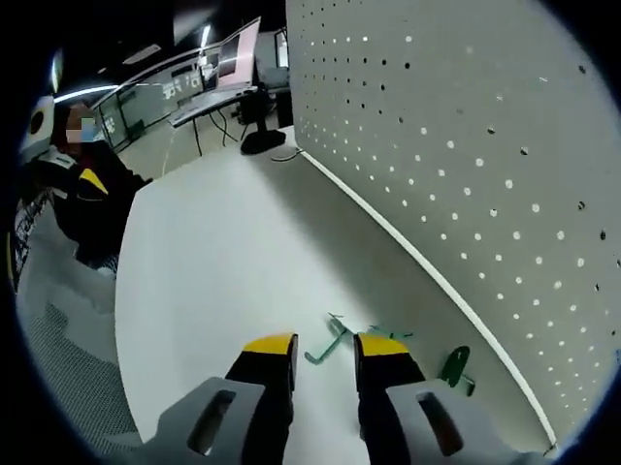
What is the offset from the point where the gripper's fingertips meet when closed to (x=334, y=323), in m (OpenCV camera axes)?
(-0.002, 0.018, 0.038)

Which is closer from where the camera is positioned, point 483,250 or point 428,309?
point 483,250

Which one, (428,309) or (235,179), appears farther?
(235,179)

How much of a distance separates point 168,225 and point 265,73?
420.8 centimetres

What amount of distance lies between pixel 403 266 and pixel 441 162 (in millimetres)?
112

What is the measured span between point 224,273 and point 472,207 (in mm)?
238

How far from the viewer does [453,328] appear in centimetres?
15.1

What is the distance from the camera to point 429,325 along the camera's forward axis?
0.514ft

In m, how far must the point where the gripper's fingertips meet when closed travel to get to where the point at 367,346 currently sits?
0.043

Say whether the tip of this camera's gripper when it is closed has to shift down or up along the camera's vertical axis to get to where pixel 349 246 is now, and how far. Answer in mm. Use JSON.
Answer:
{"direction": "up", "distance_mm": 46}

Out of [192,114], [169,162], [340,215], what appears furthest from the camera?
[169,162]

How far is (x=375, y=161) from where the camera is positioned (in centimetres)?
20.2

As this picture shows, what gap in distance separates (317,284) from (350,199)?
0.435 feet

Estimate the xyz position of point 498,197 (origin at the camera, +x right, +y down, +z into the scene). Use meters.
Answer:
(0.118, -0.028, 0.099)

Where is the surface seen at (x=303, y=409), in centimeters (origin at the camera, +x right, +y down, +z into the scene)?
(-1.6, 13.2, 11.6)

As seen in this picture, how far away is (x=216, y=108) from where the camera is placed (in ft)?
1.370

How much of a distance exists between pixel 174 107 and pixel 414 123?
5.855 meters

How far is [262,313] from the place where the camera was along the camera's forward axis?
171 mm

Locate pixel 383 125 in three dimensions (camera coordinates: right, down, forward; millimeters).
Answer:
(57, -107, 166)

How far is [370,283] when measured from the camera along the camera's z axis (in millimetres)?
190

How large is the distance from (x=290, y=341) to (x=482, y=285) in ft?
0.524

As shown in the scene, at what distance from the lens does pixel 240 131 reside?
2.508 meters

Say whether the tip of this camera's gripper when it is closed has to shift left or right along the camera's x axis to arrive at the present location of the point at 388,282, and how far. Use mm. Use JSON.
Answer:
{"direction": "right", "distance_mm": 52}

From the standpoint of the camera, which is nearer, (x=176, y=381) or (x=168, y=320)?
(x=176, y=381)

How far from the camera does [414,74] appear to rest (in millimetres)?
107

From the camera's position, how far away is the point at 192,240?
0.230 metres

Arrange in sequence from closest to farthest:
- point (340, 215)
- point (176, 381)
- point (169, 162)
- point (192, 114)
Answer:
1. point (176, 381)
2. point (340, 215)
3. point (192, 114)
4. point (169, 162)
